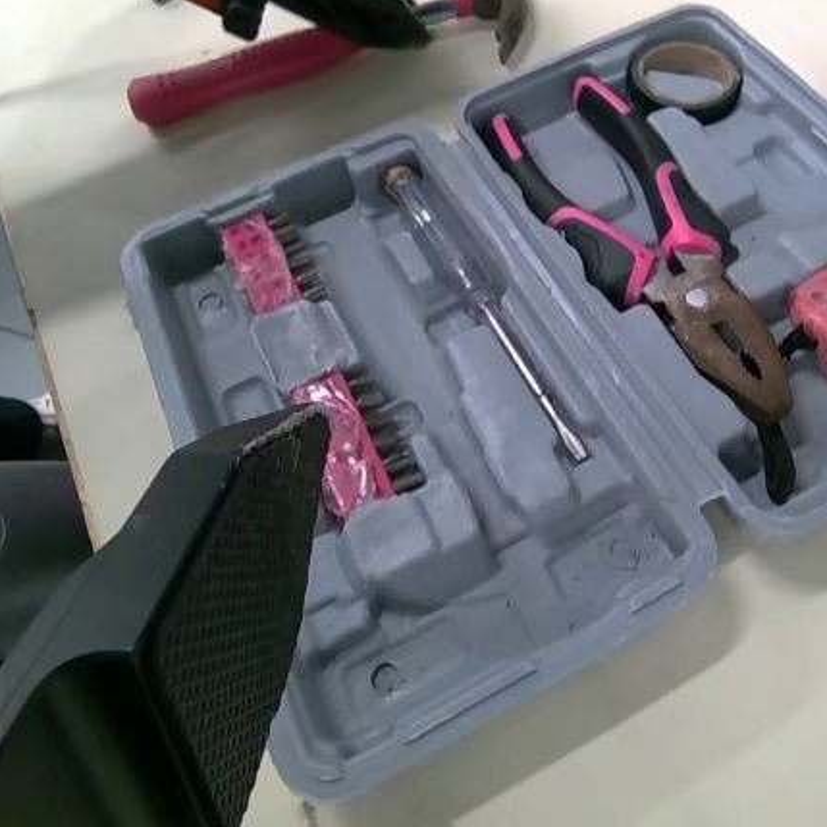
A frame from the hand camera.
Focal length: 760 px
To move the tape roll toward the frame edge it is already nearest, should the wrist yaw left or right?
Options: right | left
left

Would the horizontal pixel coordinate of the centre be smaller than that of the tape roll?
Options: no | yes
yes

